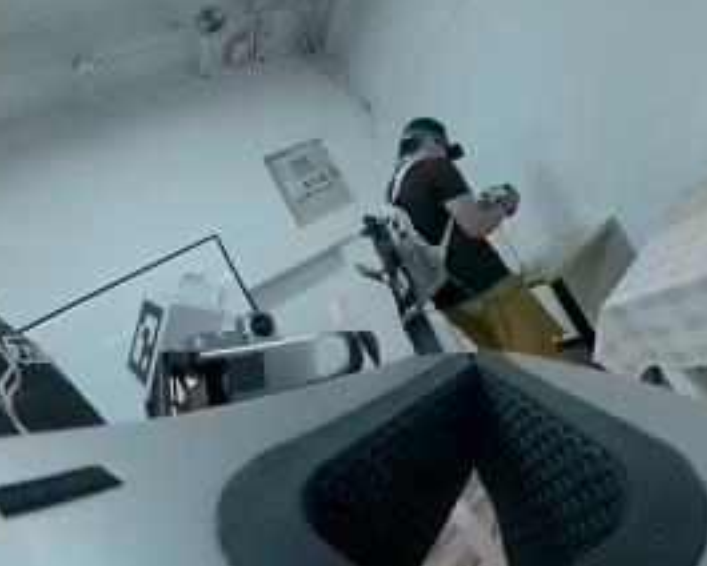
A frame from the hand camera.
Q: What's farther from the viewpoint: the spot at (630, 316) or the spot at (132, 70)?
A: The spot at (132, 70).
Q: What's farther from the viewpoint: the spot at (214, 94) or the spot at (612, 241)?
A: The spot at (214, 94).
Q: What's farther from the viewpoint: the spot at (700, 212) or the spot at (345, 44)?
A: The spot at (345, 44).
